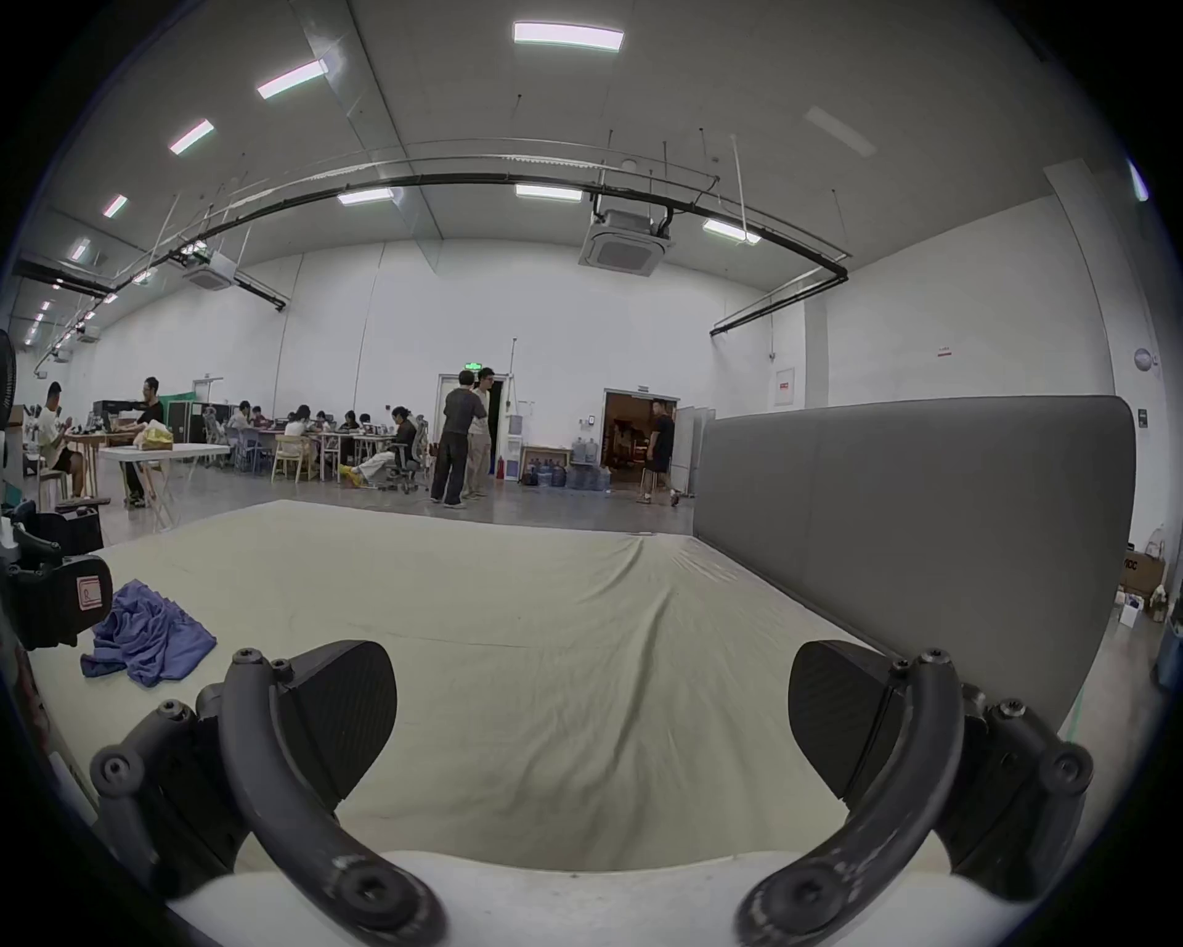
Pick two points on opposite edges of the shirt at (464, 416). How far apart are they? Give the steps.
True size ~ 58.5 cm
Edge pixels: (464, 434), (466, 388)
Size in pixels = sqrt((466 - 464)**2 + (434 - 388)**2) = 46 px
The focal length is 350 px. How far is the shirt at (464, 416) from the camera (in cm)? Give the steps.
Distance from the camera = focal length * true size / size in pixels = 350 * 58.5 / 46 = 445.1 cm
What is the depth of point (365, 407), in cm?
638.0
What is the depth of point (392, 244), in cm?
606.4
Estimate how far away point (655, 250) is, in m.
3.644
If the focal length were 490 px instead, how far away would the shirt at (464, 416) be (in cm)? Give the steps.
Distance from the camera = focal length * true size / size in pixels = 490 * 58.5 / 46 = 623.2 cm
